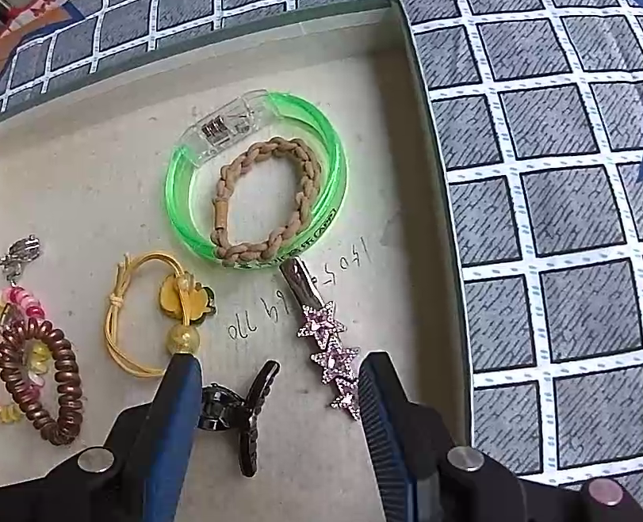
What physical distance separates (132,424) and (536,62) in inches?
8.04

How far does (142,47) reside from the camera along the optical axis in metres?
0.252

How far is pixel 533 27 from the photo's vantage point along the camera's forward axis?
0.633 ft

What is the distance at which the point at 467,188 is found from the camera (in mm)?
184

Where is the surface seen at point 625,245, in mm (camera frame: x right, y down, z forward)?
(116, -5, 159)

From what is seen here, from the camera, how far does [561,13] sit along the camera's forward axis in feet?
0.625

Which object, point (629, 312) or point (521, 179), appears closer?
point (629, 312)

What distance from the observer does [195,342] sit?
18.6 cm

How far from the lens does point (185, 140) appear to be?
20.6 cm

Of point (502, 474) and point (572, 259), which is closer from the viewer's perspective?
point (502, 474)

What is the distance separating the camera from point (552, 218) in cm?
17.1

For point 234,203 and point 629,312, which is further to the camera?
point 234,203

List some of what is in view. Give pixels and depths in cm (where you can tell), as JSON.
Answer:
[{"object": "shallow beige tray", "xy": [101, 149], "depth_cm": 23.5}, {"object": "yellow cord tie", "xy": [148, 315]}, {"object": "brown coil hair tie", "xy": [37, 379]}, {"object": "braided tan band", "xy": [266, 200]}, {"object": "star hair clip", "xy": [325, 343], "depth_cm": 17.6}]

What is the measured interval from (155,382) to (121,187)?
0.098m

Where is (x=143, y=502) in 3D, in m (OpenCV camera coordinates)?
(-0.028, 0.040, 0.069)

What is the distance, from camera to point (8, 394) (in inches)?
8.23

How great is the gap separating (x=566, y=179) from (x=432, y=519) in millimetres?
147

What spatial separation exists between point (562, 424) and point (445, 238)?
80 millimetres
